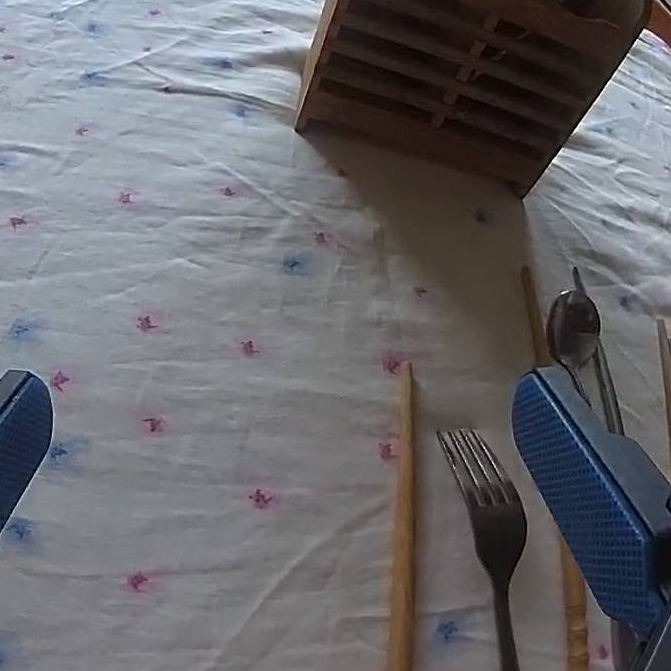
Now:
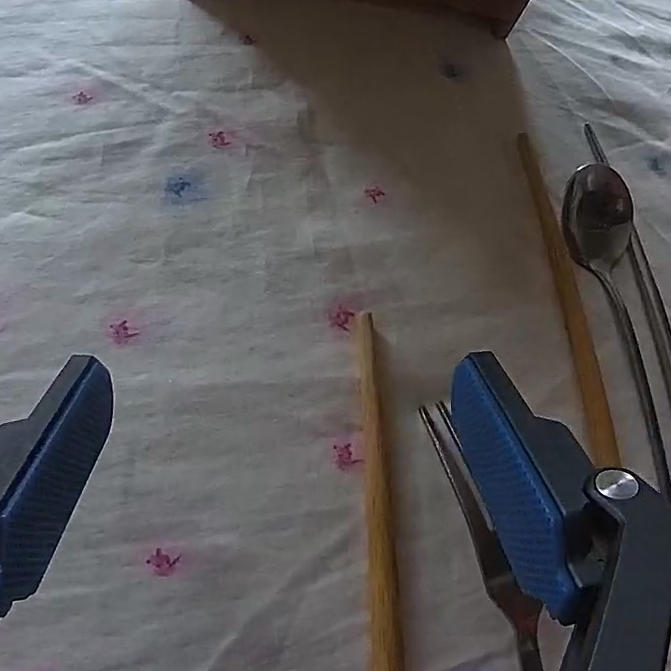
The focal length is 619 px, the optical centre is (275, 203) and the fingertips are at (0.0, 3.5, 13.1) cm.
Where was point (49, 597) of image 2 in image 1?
[176, 514]
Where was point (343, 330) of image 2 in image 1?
[391, 373]
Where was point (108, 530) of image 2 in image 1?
[227, 473]
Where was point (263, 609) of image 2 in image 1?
[322, 543]
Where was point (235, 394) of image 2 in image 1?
[319, 400]
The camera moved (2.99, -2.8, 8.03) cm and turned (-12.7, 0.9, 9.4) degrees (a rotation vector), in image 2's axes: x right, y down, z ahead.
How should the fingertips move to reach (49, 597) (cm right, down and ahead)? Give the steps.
Match in image 1: (176, 514)
Lens distortion: too large to triangulate
Depth: about 11.1 cm
Right of the camera: about -5.1 cm
Down from the camera: about 8.8 cm
Offset = (right, down, depth) - fingertips = (-5.1, 8.8, 11.1) - (0.0, 3.5, 13.1) = (-5.1, 5.3, -2.0) cm
Between the fingers? no
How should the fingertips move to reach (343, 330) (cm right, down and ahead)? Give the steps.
Match in image 1: (391, 373)
Lens distortion: small
Corrected for the turn = (391, 373) rotated by (12.7, -0.9, -9.4) degrees = (392, 213)
Parallax in y = 213 - 330 = -117 px
Pixels from centre = 213 - 203 = 10 px
Depth = (focal length * move down - pixels from centre * move ahead) / parallax = (619 * (-2.8) - 10 * 8.03) / (-117) = (-1733.2 - 80.3) / (-117) = -1813.5 / (-117) = 15.5 cm
Right of the camera = (x - centre x) * depth / focal length = (343 - 275) * 15.5 / 619 = 1.7 cm
Down from the camera = (y - centre y) * depth / focal length = (330 - 203) * 15.5 / 619 = 3.2 cm
Offset = (right, down, depth) - fingertips = (1.7, 3.2, 15.5) - (0.0, 3.5, 13.1) = (1.7, -0.3, 2.4) cm
Between the fingers? no
